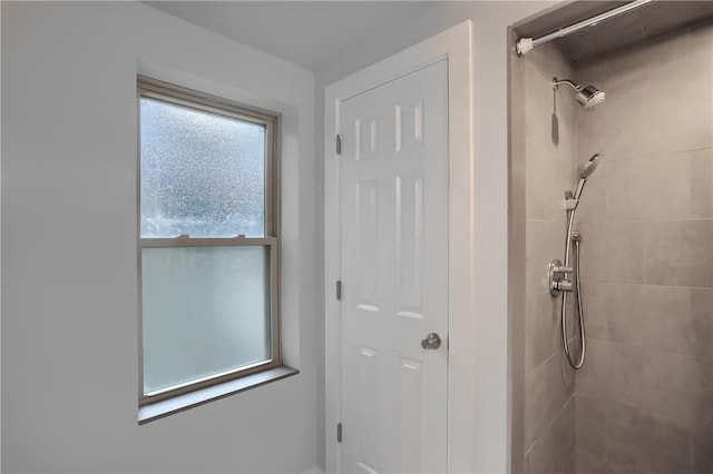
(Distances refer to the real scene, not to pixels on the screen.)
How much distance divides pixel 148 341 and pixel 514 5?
205 cm

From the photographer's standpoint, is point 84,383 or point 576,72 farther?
point 576,72

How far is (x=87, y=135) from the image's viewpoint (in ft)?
4.49

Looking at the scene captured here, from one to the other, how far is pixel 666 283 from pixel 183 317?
2.31 metres

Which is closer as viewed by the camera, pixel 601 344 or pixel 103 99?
pixel 103 99

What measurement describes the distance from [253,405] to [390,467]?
73cm

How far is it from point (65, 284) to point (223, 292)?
0.73 m

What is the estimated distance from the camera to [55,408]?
129 cm

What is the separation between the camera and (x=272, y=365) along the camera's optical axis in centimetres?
210

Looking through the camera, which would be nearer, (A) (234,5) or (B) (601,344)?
(A) (234,5)

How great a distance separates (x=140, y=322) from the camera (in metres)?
1.65

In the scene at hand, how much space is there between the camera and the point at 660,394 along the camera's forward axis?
172cm

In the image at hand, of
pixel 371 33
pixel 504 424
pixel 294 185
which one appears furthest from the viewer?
pixel 294 185

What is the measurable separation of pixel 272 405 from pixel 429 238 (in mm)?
1224

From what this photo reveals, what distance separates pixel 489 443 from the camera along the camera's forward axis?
4.38 ft

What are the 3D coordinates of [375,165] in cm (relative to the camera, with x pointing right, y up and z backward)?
(9, 34, -172)

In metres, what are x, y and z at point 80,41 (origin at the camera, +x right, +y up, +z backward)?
(-1.03, 0.73, -1.35)

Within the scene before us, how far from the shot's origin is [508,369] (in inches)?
50.9

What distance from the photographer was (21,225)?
1.22 meters

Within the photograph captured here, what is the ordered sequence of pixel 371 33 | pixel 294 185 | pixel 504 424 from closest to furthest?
1. pixel 504 424
2. pixel 371 33
3. pixel 294 185

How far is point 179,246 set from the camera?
1.77 metres

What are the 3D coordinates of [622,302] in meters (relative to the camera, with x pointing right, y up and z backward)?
(1.34, -0.33, -1.83)

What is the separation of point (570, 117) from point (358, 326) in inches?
59.9
